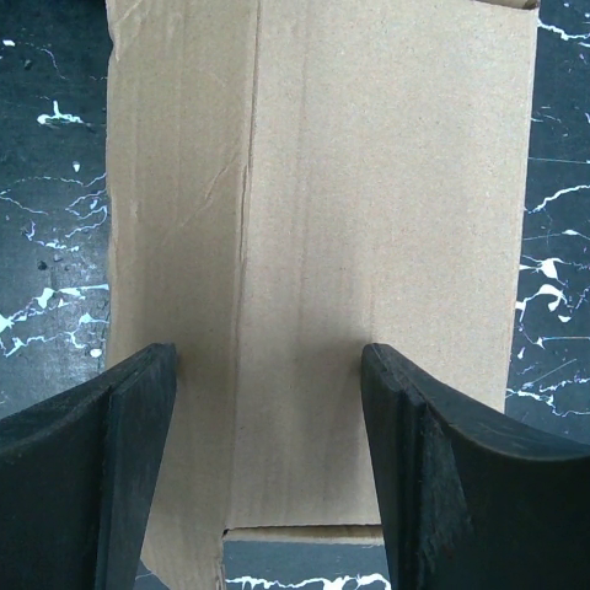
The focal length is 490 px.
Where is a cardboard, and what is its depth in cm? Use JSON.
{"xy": [317, 159], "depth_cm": 14.5}
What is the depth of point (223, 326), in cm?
14.4
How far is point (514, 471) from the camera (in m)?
0.056
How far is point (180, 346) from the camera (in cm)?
14.7
